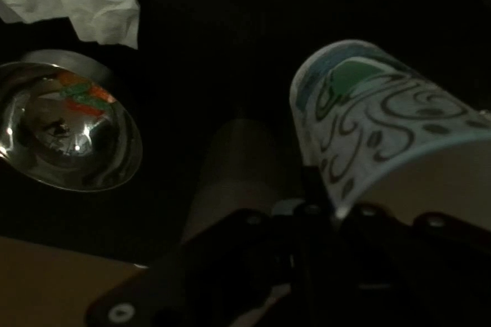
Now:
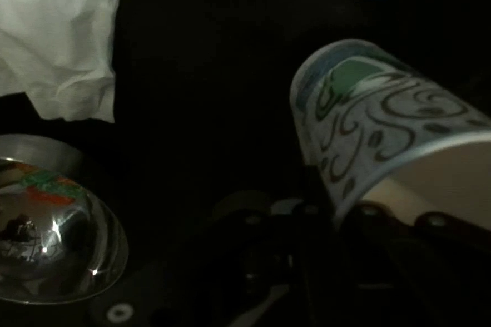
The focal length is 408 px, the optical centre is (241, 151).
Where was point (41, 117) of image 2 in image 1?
[80, 38]
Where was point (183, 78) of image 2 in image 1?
[195, 15]
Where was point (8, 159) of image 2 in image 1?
[54, 65]
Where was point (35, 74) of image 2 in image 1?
[77, 1]
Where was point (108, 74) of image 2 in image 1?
[134, 6]
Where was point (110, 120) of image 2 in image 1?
[135, 46]
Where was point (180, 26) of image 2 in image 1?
out of view
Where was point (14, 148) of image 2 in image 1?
[59, 59]
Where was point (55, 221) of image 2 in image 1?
[86, 125]
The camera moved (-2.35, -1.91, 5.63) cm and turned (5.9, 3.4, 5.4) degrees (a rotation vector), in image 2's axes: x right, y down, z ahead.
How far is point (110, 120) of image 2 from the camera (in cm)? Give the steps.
In image 1: (135, 46)
Lens distortion: small
Without the rotation = (135, 46) rotated by (-5.9, -3.4, -5.4) degrees = (104, 100)
Parallax in y = 100 - 120 = -20 px
Pixels from centre = 100 - 151 = -51 px
Depth = (focal length × move down - pixels from centre × move ahead) / parallax = (408 × (-1.91) - (-51) × 5.63) / (-20) = (-779.28 - (-287.13)) / (-20) = -492.15 / (-20) = 24.6 cm
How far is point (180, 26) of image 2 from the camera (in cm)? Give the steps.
In image 1: out of view, so can't triangulate
Depth by eye ≈ 22.3 cm
